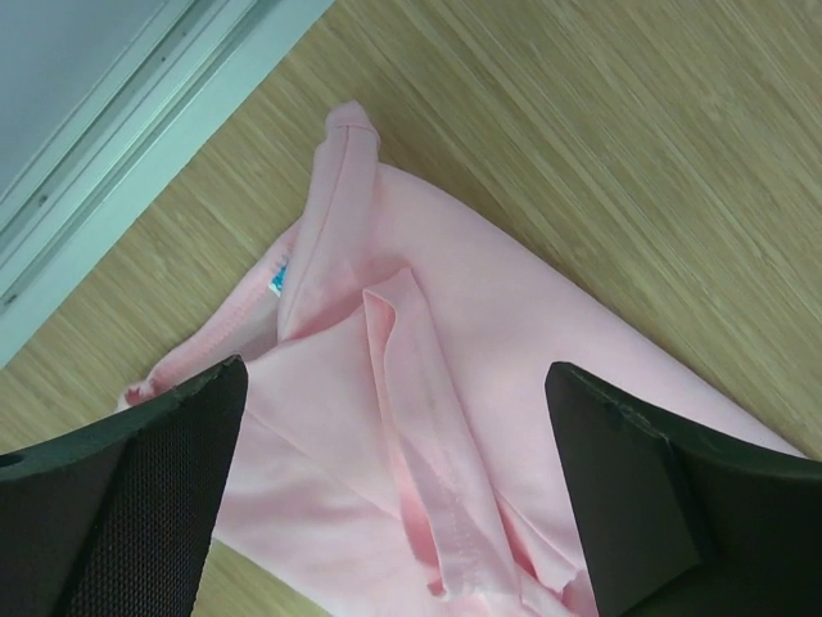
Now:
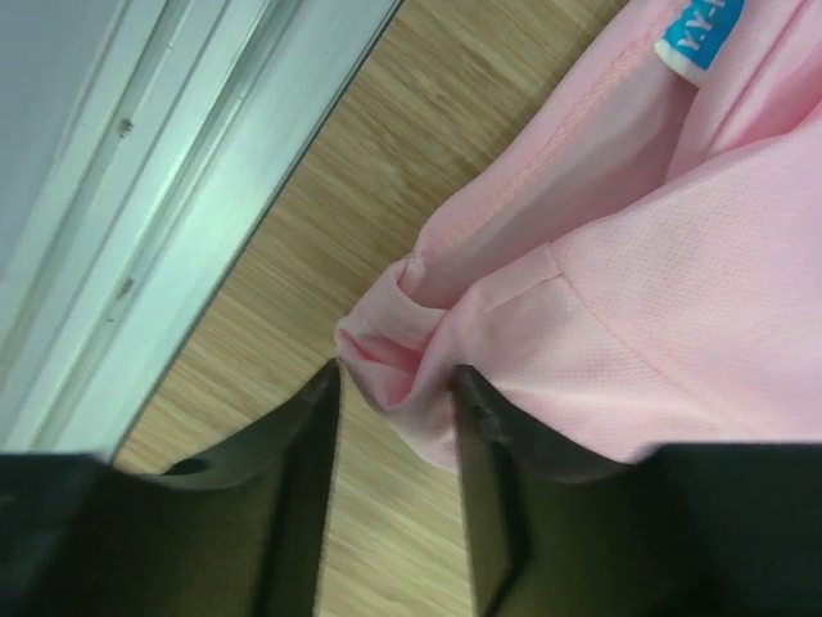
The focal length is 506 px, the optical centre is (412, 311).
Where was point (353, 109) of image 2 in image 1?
[143, 225]
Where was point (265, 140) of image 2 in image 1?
[99, 231]
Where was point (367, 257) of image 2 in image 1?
[143, 306]
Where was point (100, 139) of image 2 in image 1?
[13, 211]
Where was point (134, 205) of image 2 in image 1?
[24, 251]
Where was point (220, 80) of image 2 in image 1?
[83, 195]
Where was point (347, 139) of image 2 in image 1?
[138, 240]
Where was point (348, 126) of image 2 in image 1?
[140, 233]
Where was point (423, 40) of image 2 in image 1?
[181, 198]
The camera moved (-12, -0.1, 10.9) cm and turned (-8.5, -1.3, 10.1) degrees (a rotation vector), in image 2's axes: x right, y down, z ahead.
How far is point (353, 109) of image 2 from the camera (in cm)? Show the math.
Same point in image 1: (143, 225)
Lens distortion: small
Corrected for the turn = (143, 225) rotated by (8.5, 1.3, -10.1) degrees = (132, 196)
Shift in x = 132 − 353 = -221 px
Pixels from centre = 132 − 412 = -280 px
Depth = (focal length × move right − pixels from centre × move ahead) / shift = (506 × (-12) − (-280) × 10.9) / (-221) = (-6072 − (-3052)) / (-221) = -3020 / (-221) = 13.7 cm
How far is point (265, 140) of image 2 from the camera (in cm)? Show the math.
Same point in image 1: (99, 231)
Lens distortion: small
Corrected for the turn = (99, 231) rotated by (8.5, 1.3, -10.1) degrees = (91, 211)
Shift in x = 91 − 265 = -174 px
Pixels from centre = 91 − 412 = -321 px
Depth = (focal length × move right − pixels from centre × move ahead) / shift = (506 × (-12) − (-321) × 10.9) / (-174) = (-6072 − (-3498.9)) / (-174) = -2573.1 / (-174) = 14.8 cm
